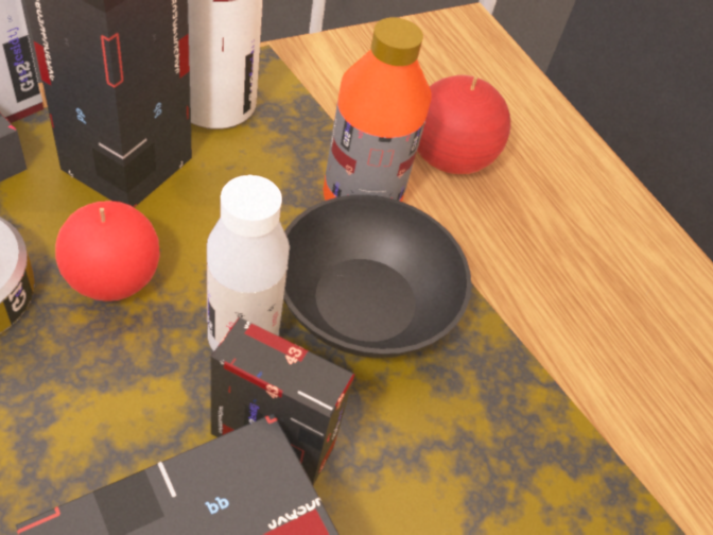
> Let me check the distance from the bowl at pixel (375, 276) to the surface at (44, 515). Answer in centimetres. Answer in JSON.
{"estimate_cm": 26.3}
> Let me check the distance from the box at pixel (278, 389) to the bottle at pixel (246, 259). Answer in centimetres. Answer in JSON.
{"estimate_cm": 7.2}
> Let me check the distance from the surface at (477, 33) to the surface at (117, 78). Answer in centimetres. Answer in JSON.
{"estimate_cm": 38.9}
